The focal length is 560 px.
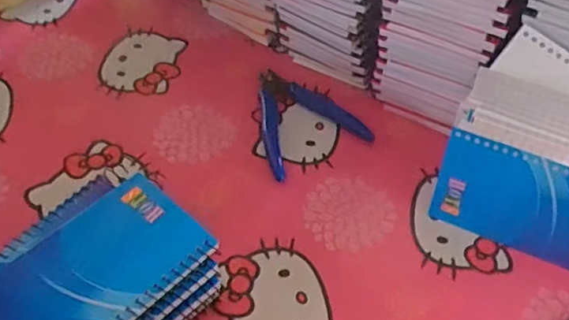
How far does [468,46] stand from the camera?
387 mm

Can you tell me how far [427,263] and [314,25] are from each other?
0.225 metres

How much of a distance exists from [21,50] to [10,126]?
0.305 ft

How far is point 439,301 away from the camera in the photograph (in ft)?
1.182

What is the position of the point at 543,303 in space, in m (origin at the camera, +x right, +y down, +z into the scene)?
(0.171, 0.095, 0.353)

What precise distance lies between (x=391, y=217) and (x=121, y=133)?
23.4cm

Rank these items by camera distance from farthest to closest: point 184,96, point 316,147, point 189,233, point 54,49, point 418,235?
point 54,49 → point 184,96 → point 316,147 → point 418,235 → point 189,233

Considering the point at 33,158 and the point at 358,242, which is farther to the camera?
the point at 33,158

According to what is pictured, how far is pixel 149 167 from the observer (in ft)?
1.460

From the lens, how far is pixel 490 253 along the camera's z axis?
1.240 ft

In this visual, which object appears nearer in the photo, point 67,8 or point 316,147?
point 316,147

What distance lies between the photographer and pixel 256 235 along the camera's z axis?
1.314 feet

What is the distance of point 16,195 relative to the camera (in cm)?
44.8

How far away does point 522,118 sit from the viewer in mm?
349

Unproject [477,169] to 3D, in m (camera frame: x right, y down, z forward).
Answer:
(0.128, 0.006, 0.360)

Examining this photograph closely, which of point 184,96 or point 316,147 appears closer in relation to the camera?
point 316,147

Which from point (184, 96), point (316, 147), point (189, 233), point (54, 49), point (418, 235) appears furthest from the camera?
point (54, 49)

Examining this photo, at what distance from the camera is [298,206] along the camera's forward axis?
415mm

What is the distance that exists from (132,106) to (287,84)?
135 mm

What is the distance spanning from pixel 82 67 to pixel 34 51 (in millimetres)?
52

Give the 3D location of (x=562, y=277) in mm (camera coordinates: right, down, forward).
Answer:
(189, 80, 361)

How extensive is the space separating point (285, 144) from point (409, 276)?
145mm

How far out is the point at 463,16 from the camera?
1.230 feet
